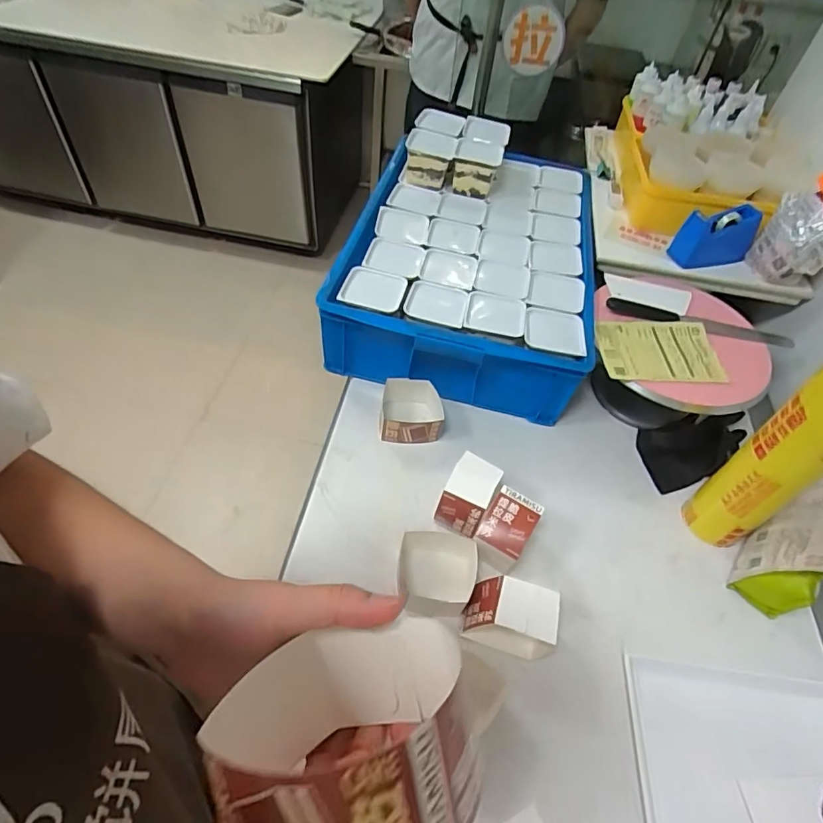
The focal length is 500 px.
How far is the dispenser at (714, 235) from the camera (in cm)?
91.4
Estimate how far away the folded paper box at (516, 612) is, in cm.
60.7
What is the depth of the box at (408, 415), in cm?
81.3
